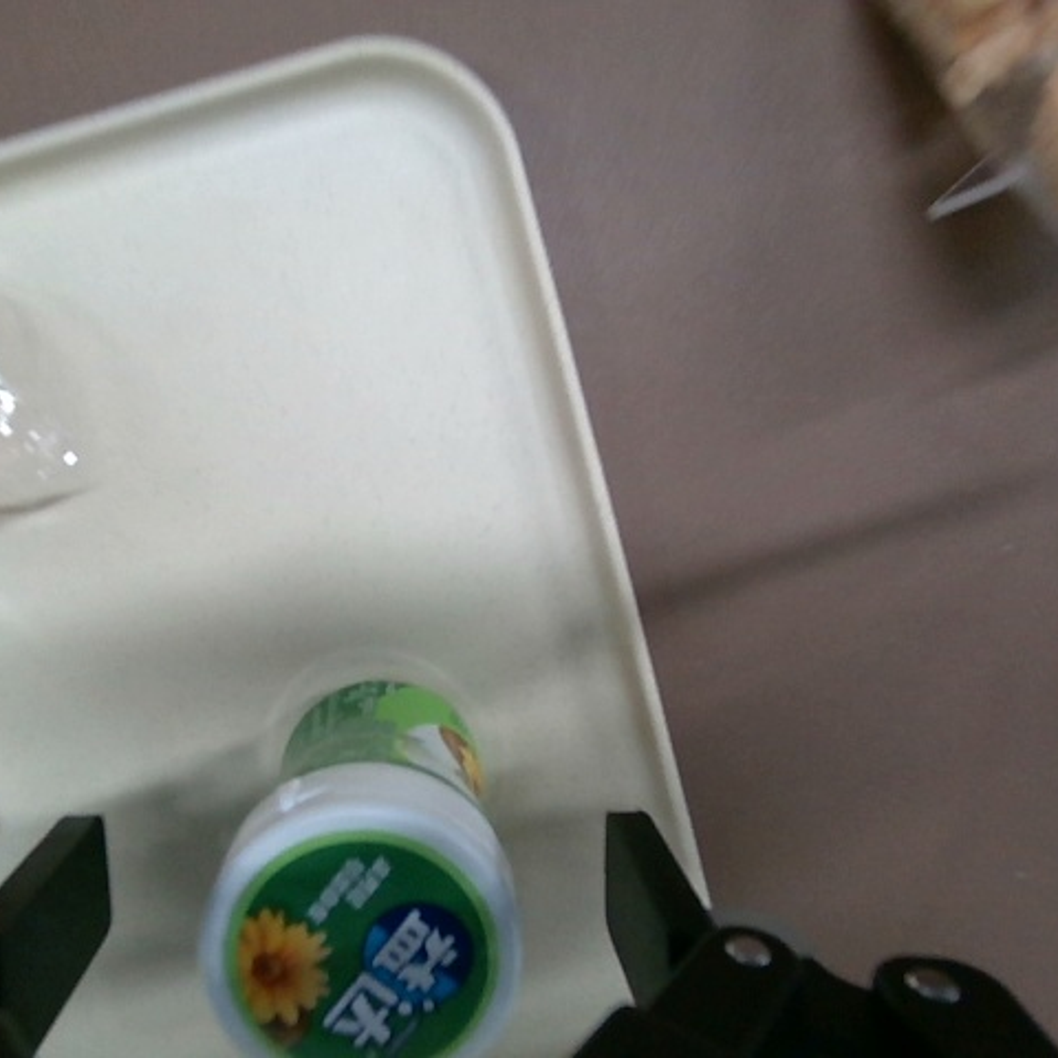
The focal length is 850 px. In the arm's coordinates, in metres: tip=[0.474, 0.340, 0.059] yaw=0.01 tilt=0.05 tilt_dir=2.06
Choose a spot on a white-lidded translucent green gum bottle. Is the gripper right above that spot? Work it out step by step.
White-lidded translucent green gum bottle: pixel (360, 935)
Spot straight below the gripper: (364, 822)
Error right in the image ≈ 0.001 m
Error up in the image ≈ -0.010 m
Image right, in the arm's axes = (cos(yaw), sin(yaw)) = (cos(0.01), sin(0.01)) = (1.000, 0.010)
Image up, in the arm's axes = (-sin(yaw), cos(yaw)) = (-0.010, 1.000)
Move = error right × image right + error up × image up = 0.001 × (1.000, 0.010) + (-0.010) × (-0.010, 1.000) = (0.001, -0.010) m
New position = tip + move = (0.474, 0.340) + (0.001, -0.010) = (0.475, 0.330) m
Length of the move = √(0.001² + (-0.010)²) = 0.010 m
Lined up (within 0.02 m)? 0.010 < 0.02, so yes
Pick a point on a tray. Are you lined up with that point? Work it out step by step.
Tray: pixel (331, 424)
Spot straight below the gripper: (364, 822)
Error right in the image ≈ -0.012 m
Error up in the image ≈ 0.075 m
Image right, in the arm's axes = (cos(yaw), sin(yaw)) = (cos(0.01), sin(0.01)) = (1.000, 0.010)
Image up, in the arm's axes = (-sin(yaw), cos(yaw)) = (-0.010, 1.000)
Move = error right × image right + error up × image up = -0.012 × (1.000, 0.010) + 0.075 × (-0.010, 1.000) = (-0.013, 0.075) m
New position = tip + move = (0.474, 0.340) + (-0.013, 0.075) = (0.461, 0.415) m
Length of the move = √((-0.013)² + 0.075²) = 0.076 m
Lined up (within 0.02 m)? 0.076 ≥ 0.02, so no
